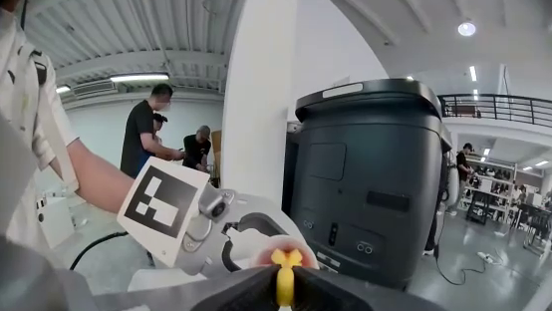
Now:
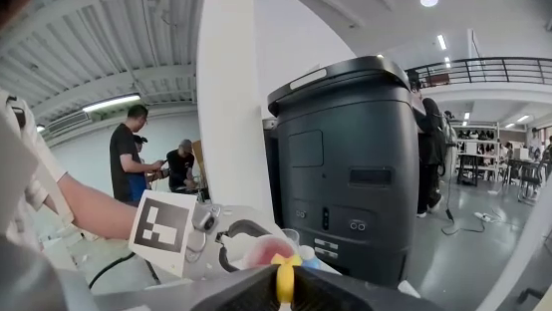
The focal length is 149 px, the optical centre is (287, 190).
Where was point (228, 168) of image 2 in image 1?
[244, 166]
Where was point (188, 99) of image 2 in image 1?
[215, 88]
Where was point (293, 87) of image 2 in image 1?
[325, 95]
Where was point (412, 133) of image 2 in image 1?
[436, 163]
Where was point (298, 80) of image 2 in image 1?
[332, 89]
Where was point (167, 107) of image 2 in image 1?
[193, 92]
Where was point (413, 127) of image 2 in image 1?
[438, 157]
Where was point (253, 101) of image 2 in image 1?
[282, 103]
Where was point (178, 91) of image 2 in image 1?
[207, 78]
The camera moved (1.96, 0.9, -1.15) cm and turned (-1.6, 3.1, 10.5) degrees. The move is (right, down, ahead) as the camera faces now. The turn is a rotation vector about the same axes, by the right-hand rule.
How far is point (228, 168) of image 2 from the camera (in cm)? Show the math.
Match in image 1: (244, 166)
Lens distortion: small
With the camera's turn undone = (244, 166) rotated by (1.6, -3.1, -10.5) degrees = (231, 170)
Shift in x = 231 − 228 = 3 px, too small to triangulate
Estimated depth ≈ 53.8 cm
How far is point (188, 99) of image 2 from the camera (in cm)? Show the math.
Match in image 1: (215, 88)
Lens distortion: too large to triangulate
Estimated depth ≈ 264.8 cm
